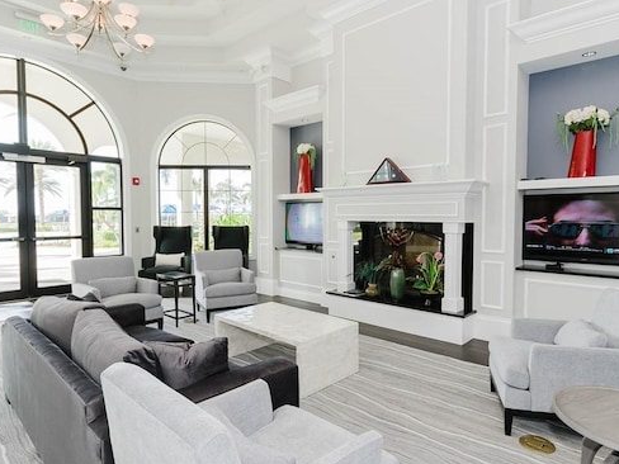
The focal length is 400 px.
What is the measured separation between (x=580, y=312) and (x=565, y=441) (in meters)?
1.73

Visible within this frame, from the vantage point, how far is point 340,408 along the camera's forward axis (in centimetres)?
272

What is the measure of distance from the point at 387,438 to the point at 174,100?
6507mm

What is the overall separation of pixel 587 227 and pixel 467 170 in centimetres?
123

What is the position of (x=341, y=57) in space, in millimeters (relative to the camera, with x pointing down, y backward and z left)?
(-2236, -5048, -424)

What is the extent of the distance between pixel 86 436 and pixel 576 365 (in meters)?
2.45

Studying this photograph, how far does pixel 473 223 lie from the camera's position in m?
4.17

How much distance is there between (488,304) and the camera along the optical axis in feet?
13.4

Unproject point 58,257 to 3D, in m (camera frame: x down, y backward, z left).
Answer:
(0.41, -6.40, 3.90)

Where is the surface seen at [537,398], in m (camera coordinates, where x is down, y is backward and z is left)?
(0.98, -2.26, -1.34)

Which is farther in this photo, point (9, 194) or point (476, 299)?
point (9, 194)

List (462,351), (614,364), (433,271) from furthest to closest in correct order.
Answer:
(433,271) → (462,351) → (614,364)

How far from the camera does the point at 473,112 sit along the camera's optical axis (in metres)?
4.08

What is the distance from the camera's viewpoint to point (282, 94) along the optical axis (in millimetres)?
6472

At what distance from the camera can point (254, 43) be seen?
6.16 metres

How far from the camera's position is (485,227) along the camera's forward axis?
4107mm

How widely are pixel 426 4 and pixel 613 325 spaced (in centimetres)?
358

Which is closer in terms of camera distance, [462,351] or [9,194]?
[462,351]

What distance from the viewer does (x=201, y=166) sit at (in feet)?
23.6

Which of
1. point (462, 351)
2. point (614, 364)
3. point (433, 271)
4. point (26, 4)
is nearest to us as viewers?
point (614, 364)

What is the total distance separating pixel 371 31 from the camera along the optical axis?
185 inches

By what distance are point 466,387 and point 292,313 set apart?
1587mm

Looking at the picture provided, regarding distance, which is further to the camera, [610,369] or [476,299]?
[476,299]
